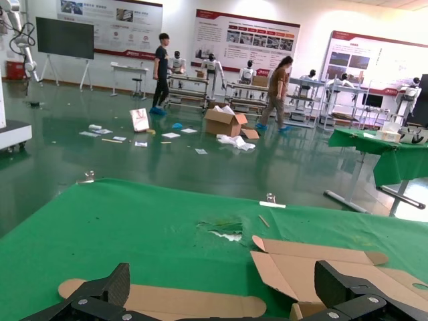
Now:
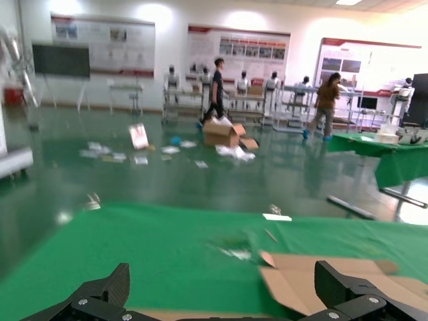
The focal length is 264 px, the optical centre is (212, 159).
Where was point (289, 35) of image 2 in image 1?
[298, 26]
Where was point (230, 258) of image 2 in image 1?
[220, 239]
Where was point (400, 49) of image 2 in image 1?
[410, 47]
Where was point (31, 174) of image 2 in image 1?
[29, 150]
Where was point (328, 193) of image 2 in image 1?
[326, 188]
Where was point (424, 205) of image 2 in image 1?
[420, 205]
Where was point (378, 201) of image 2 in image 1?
[375, 199]
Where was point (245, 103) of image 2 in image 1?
[249, 93]
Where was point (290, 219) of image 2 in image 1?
[284, 206]
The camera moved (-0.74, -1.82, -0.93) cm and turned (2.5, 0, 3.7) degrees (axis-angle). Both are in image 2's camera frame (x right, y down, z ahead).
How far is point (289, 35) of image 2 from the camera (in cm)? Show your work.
In image 1: (298, 26)
Lens distortion: small
With the camera's turn undone = (298, 26) rotated by (-2.5, 0, -3.7) degrees = (288, 35)
Parallax in x = 288 - 289 = -1 px, too small to triangulate
Depth ~ 661.5 cm
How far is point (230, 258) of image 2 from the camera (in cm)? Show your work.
In image 1: (220, 239)
Lens distortion: small
With the camera's turn undone = (220, 239) rotated by (-2.5, 0, -3.7) degrees = (226, 251)
Parallax in y = 251 - 258 = -7 px, too small to triangulate
Depth ~ 56.8 cm
